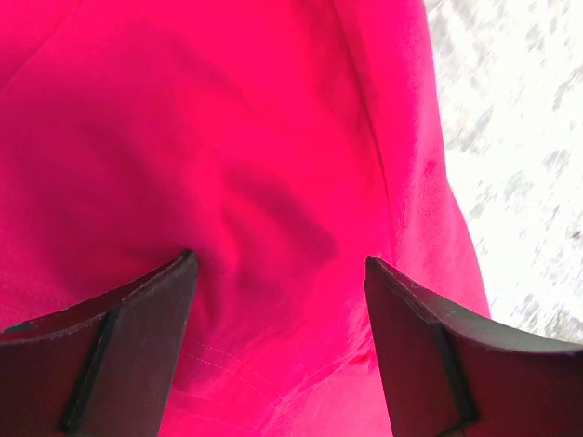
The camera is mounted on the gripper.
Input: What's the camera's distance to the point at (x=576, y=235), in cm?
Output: It's 34.6 centimeters away.
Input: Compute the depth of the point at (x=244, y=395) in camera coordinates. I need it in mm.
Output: Roughly 175 millimeters from the viewpoint.
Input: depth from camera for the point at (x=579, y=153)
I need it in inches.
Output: About 11.7 inches.
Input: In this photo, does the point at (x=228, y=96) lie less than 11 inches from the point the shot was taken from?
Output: Yes
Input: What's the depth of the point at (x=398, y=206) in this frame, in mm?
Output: Its depth is about 182 millimeters.
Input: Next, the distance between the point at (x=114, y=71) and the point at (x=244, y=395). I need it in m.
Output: Roughly 0.150 meters.
